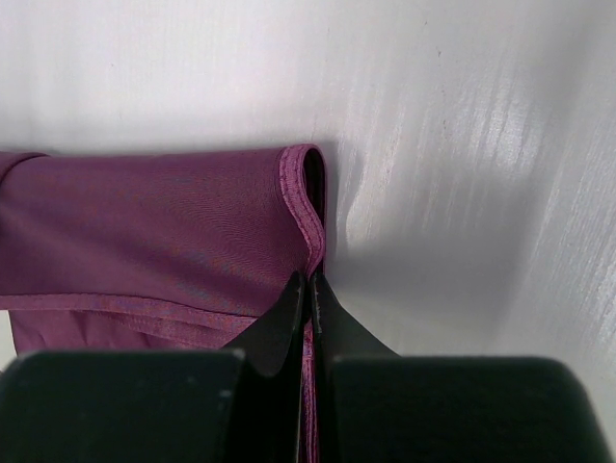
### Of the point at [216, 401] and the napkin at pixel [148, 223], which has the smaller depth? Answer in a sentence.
In the comparison between the point at [216, 401] and the napkin at pixel [148, 223], the closer to the camera is the point at [216, 401].

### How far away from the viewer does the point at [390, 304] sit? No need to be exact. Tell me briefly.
The depth of the point at [390, 304] is 140mm.

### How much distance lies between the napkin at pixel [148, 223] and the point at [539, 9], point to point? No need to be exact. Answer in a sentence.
The vector from the napkin at pixel [148, 223] to the point at [539, 9] has a length of 157mm.

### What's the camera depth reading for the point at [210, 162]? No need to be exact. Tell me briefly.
The camera depth at the point at [210, 162] is 155mm.

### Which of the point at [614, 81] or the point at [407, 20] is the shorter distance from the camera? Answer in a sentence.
Between the point at [407, 20] and the point at [614, 81], the nearer to the camera turns out to be the point at [614, 81].

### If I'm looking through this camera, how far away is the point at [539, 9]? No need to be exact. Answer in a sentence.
Relative to the camera, the point at [539, 9] sits at a depth of 100mm.

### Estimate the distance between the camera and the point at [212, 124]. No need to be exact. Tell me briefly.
The point at [212, 124] is at a depth of 163mm.

